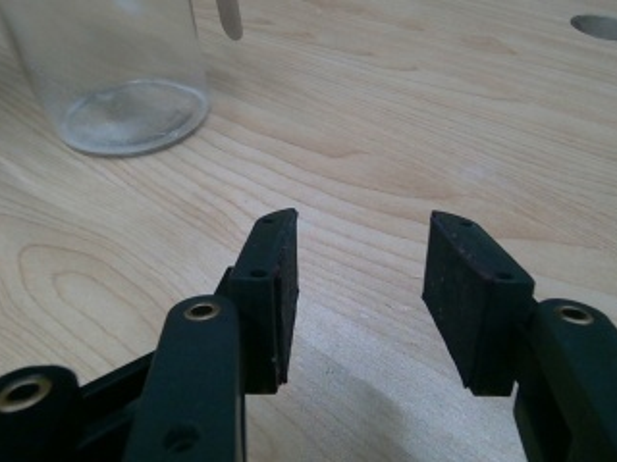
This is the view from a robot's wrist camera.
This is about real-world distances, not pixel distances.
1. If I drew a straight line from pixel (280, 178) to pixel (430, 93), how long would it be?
about 11.4cm
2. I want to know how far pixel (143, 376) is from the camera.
about 6.9cm
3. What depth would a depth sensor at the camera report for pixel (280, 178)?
about 19.2cm
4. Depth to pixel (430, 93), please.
about 24.2cm
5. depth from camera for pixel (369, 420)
about 12.0cm
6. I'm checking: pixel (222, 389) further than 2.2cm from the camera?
yes
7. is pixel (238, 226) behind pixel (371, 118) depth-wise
no
